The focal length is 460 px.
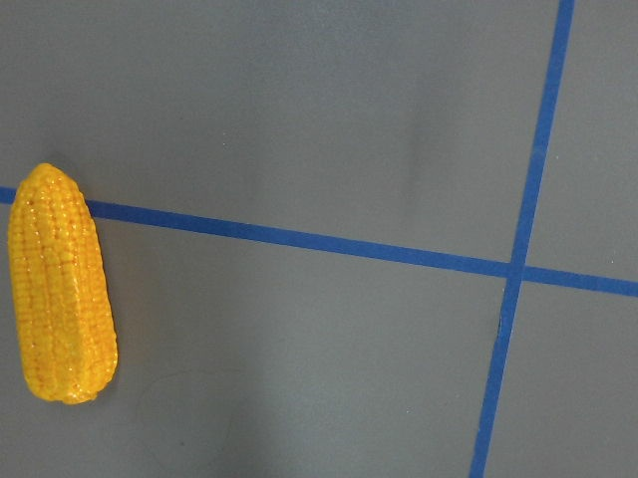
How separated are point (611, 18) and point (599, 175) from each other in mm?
99

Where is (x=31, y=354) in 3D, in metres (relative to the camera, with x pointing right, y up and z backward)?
(-0.155, -0.063, -0.247)

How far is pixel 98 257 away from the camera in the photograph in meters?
0.271

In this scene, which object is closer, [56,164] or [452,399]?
[56,164]

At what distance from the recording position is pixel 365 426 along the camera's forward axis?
304 mm

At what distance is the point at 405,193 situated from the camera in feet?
0.954

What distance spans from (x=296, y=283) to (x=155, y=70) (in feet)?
0.510

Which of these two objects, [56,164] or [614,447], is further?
[614,447]

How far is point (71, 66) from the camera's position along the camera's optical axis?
0.895 ft

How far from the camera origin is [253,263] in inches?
11.40

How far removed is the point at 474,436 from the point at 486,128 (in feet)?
0.669

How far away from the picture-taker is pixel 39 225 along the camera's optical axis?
0.246 meters

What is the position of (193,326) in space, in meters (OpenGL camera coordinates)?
(-0.079, -0.056, -0.291)

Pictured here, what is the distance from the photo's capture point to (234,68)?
278mm

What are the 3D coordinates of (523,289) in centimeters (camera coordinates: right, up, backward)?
(13.4, -3.4, -30.2)

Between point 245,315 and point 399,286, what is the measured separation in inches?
3.94

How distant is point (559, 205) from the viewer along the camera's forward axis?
29.8cm

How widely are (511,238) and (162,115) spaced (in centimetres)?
23.2

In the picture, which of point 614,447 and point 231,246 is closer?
point 231,246

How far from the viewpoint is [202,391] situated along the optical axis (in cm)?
29.6

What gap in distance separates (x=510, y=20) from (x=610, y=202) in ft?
0.439
